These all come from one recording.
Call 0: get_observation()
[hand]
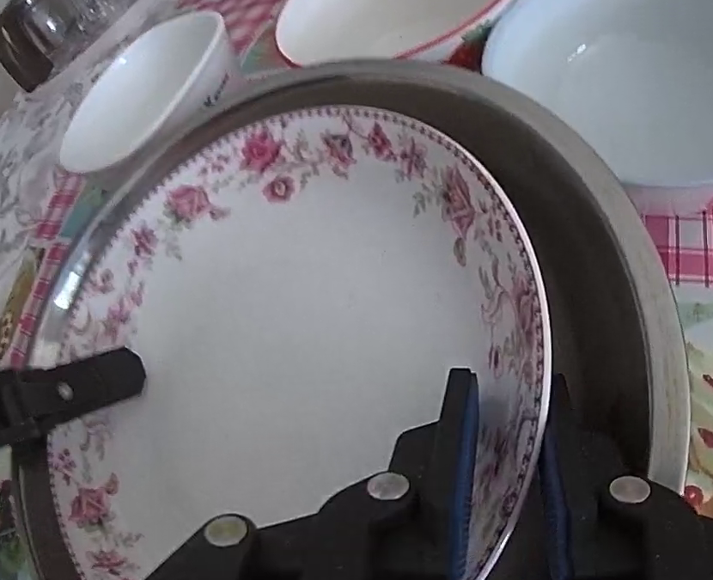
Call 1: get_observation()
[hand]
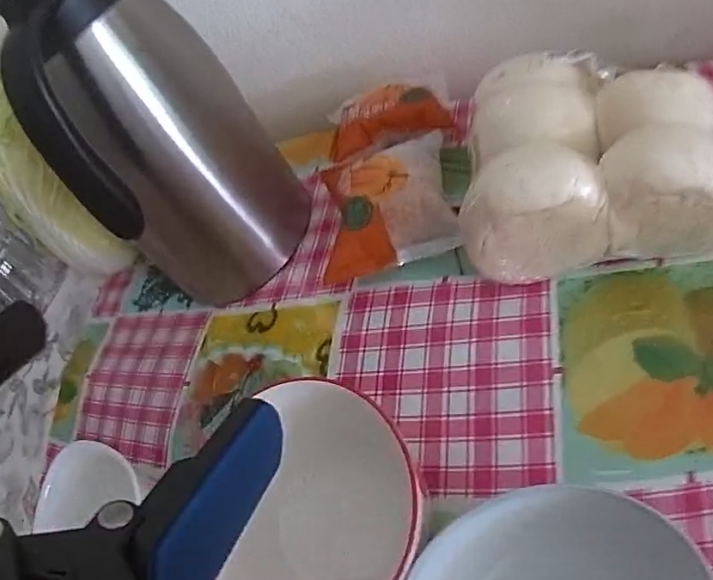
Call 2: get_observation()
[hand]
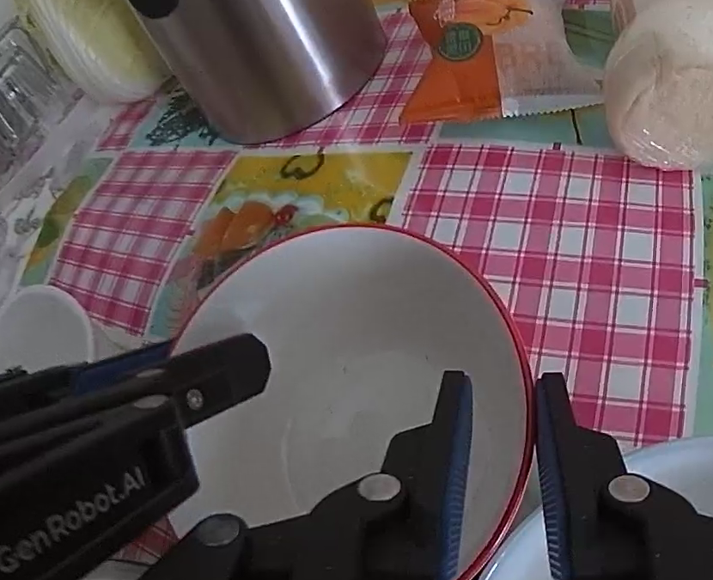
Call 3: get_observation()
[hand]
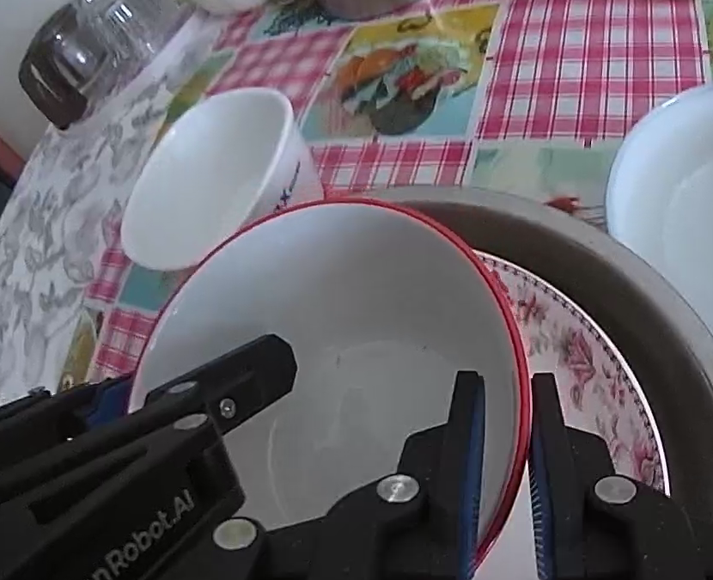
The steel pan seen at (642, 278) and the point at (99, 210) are 44.2 centimetres apart.
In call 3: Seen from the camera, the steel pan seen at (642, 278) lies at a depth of 14.3 centimetres.
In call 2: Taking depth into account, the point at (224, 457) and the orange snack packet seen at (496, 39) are 20.1 centimetres apart.
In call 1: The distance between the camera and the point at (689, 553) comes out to 13.5 centimetres.
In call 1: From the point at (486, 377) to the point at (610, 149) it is 13.1 centimetres.
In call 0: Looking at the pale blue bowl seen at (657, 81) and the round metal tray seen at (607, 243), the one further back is the pale blue bowl.
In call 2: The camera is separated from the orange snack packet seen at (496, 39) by 21.0 centimetres.
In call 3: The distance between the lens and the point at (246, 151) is 31.8 centimetres.
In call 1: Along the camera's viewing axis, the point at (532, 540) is 17.5 centimetres out.
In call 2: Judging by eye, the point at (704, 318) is 15.8 centimetres from the camera.
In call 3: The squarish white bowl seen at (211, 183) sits 32.7 centimetres from the camera.
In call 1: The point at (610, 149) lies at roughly 22.6 centimetres from the camera.
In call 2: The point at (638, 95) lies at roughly 16.2 centimetres from the camera.
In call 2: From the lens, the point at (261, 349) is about 16.0 centimetres away.
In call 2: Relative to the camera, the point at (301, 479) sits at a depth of 17.2 centimetres.
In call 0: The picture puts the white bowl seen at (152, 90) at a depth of 30.8 centimetres.
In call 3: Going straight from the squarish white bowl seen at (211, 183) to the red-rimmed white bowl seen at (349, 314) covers 19.7 centimetres.
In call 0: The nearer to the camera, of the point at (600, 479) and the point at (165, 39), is the point at (600, 479).
